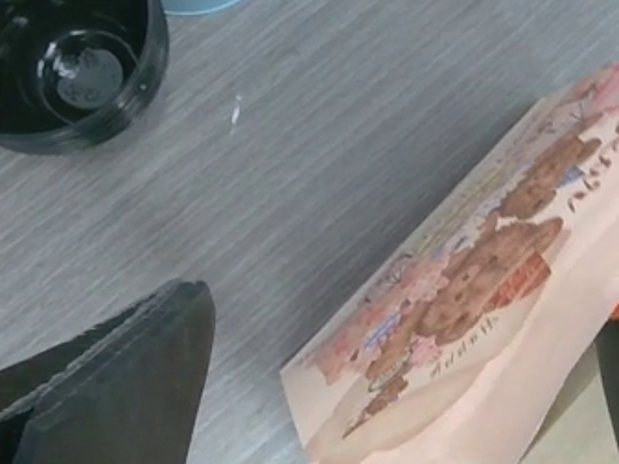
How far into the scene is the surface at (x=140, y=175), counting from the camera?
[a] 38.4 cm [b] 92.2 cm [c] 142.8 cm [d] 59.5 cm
a

